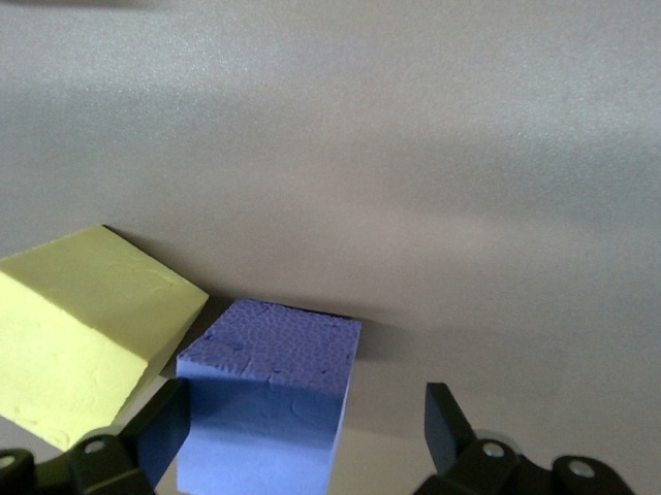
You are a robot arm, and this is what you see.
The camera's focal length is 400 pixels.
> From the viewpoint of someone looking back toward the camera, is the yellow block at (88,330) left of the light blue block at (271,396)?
no
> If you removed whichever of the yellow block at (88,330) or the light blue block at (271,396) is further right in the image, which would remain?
the yellow block
